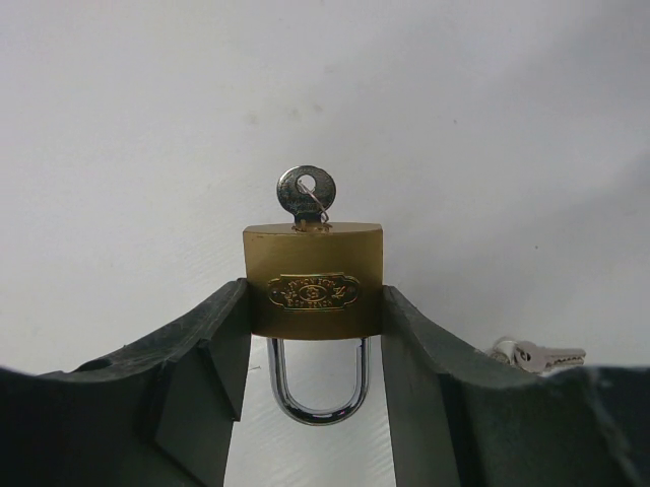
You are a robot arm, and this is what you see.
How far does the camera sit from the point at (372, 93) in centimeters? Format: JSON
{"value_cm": 27.4}
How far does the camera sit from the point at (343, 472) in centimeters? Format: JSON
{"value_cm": 24.6}
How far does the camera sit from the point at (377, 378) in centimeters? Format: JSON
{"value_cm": 25.2}
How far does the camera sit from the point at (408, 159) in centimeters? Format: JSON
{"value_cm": 26.7}
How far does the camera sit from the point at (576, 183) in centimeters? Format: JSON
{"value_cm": 25.6}
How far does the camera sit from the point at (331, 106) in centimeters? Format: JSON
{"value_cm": 27.6}
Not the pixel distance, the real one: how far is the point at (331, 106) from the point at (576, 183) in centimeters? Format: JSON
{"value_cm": 17.0}
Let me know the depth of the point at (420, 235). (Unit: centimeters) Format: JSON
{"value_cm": 26.0}
